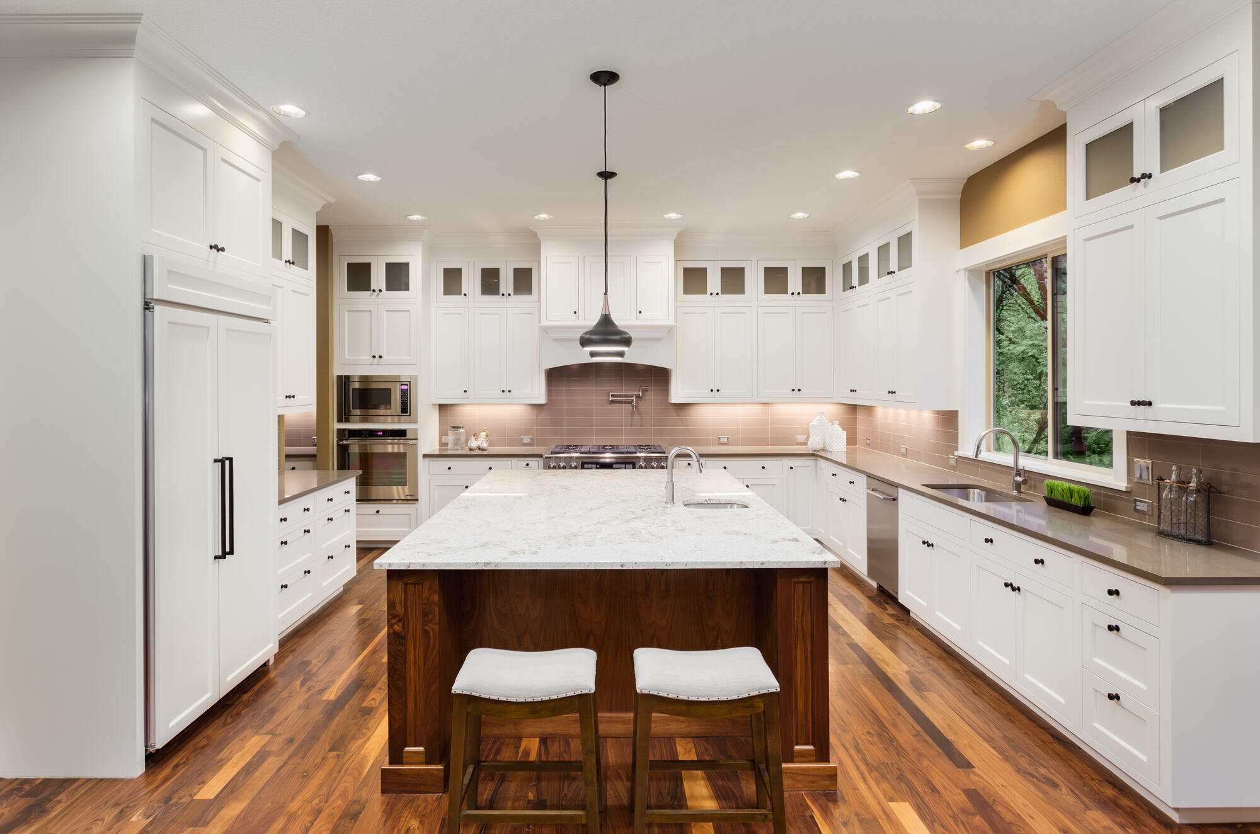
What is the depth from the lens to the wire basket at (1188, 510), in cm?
249.6
